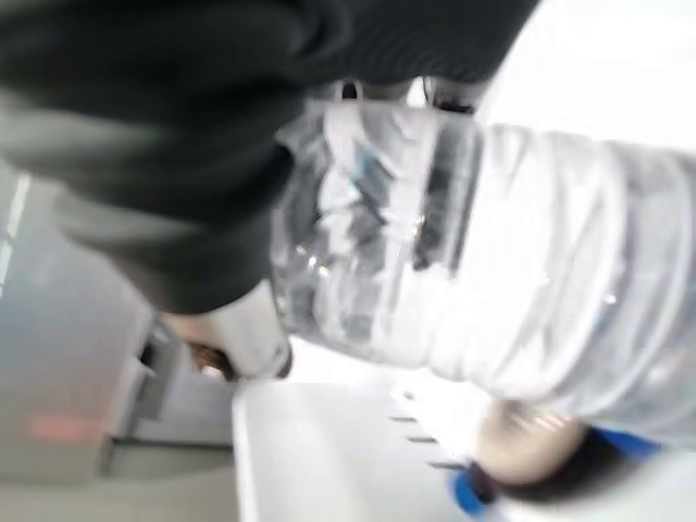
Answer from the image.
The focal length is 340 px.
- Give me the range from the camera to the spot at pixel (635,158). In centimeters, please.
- I'd say 11.1 cm.
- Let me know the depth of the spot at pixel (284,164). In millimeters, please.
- Its depth is about 83 mm.
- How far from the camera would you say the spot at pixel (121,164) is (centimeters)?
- About 5.5 cm from the camera.
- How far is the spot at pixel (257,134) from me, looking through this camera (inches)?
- Roughly 2.4 in from the viewpoint.
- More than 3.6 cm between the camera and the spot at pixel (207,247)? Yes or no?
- yes
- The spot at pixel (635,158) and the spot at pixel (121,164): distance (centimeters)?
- My estimate is 14.5 cm.
